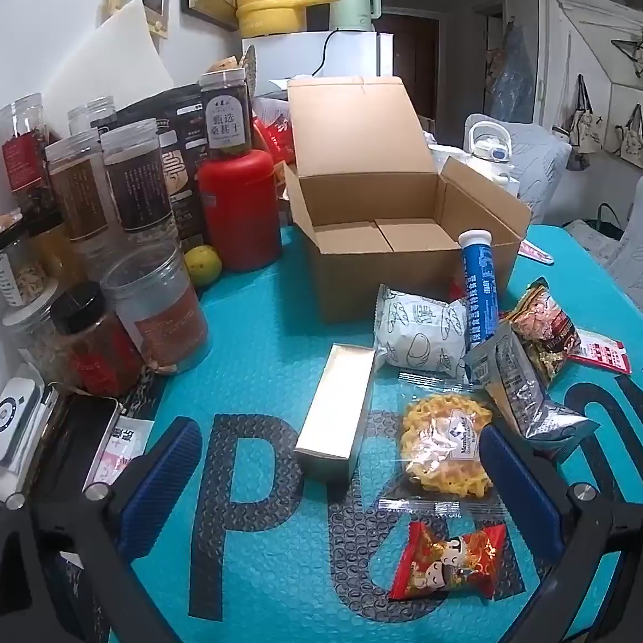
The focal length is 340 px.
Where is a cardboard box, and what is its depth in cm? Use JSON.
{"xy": [327, 447], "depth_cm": 20.1}
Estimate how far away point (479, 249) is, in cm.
28.5
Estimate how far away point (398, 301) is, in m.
0.305
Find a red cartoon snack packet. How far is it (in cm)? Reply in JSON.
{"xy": [469, 560], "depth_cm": 14.8}
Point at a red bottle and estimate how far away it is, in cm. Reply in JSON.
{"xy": [239, 195], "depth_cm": 37.5}
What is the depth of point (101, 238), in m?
0.261
